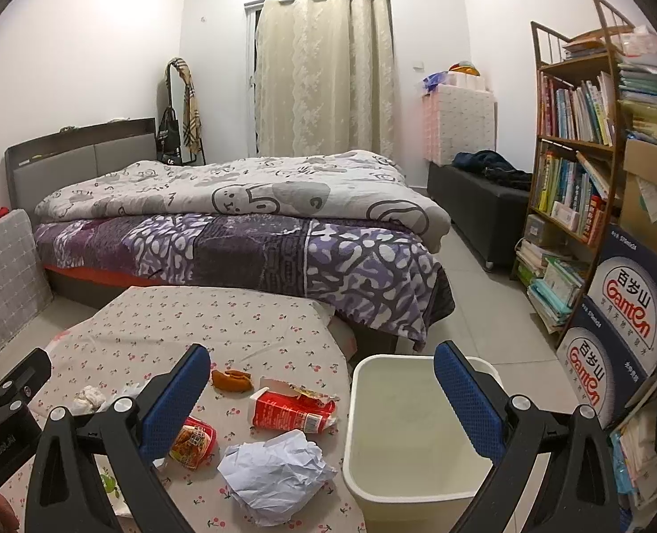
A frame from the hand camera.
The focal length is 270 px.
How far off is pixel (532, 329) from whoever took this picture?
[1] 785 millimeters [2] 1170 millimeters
1
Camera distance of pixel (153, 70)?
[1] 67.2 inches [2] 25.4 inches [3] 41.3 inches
1
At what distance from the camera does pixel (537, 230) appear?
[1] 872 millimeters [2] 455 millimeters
1
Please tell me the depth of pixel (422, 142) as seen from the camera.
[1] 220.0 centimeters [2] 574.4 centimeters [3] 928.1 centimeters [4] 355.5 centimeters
1
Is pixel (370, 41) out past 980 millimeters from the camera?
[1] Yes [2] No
1
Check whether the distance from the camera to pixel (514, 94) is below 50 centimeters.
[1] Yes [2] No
2
